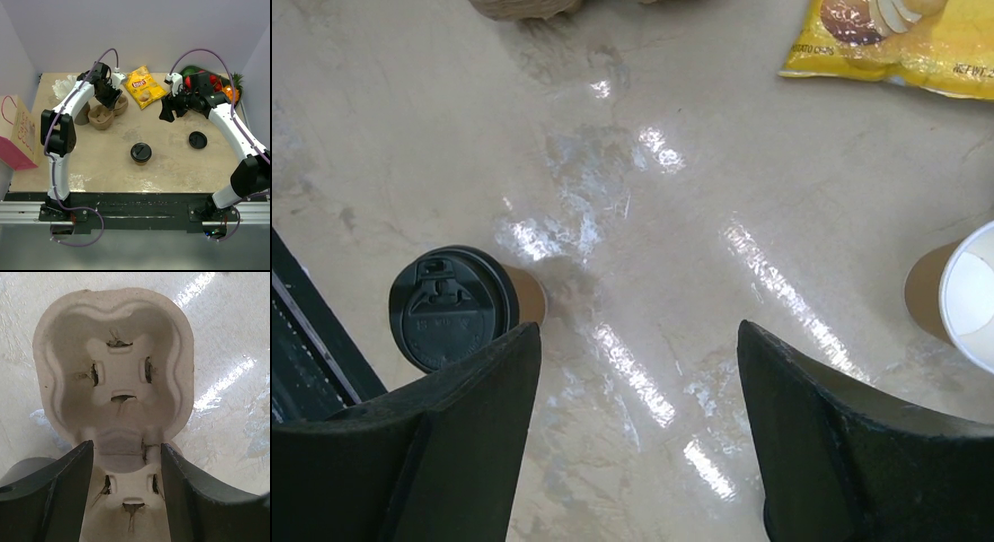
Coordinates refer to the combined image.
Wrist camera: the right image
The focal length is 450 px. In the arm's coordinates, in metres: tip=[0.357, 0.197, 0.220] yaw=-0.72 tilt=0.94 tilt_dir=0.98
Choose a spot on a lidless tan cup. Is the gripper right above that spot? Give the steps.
Lidless tan cup: at (960, 296)
Where the gripper would land: (686, 312)
Offset right in the image ≈ 0.193 m
Offset up in the image ≈ 0.012 m
Image right, in the arm's axes = (cos(yaw), sin(yaw)) = (cos(-0.72), sin(-0.72)) = (0.752, -0.659)
Image up, in the arm's axes = (-sin(yaw), cos(yaw)) = (0.659, 0.752)
Move = offset right × image right + offset up × image up = 0.193 × (0.752, -0.659) + 0.012 × (0.659, 0.752) = (0.153, -0.118) m
New position = tip + move = (0.357, 0.197) + (0.153, -0.118) = (0.510, 0.079) m
Length of the move = √(0.153² + (-0.118)²) = 0.193 m
Lined up (within 0.02 m)? 0.193 ≥ 0.02, so no
